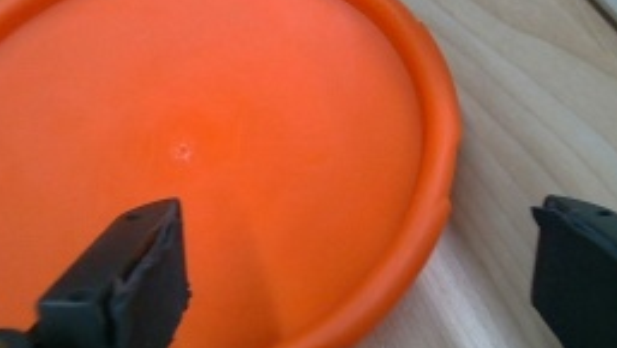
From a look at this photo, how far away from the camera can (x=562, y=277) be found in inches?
3.38

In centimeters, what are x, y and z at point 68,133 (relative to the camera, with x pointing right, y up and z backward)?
(-6.6, 1.1, -14.4)

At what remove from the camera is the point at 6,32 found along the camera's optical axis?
16.7cm

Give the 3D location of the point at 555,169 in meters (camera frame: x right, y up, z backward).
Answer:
(0.069, 0.001, -0.144)

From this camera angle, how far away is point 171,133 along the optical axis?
142 millimetres

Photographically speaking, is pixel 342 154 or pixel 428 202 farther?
pixel 342 154

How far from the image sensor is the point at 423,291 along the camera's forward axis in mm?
128

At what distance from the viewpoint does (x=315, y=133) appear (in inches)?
5.32

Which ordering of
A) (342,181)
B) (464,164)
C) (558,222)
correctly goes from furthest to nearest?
(464,164) > (342,181) > (558,222)

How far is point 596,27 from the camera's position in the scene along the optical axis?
0.171 metres

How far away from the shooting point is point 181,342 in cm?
10.1

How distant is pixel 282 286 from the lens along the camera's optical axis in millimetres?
107

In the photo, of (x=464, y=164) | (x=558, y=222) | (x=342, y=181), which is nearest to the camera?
(x=558, y=222)

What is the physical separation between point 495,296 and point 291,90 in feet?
0.249

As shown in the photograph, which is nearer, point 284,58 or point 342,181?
point 342,181

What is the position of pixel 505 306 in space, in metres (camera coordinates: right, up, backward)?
(0.048, -0.032, -0.125)

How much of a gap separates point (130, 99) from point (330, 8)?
0.066m

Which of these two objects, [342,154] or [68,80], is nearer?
[342,154]

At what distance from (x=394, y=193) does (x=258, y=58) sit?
62 mm

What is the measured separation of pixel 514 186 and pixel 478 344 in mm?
46

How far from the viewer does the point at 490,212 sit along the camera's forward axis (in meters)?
0.138

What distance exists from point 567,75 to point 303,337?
0.122 metres
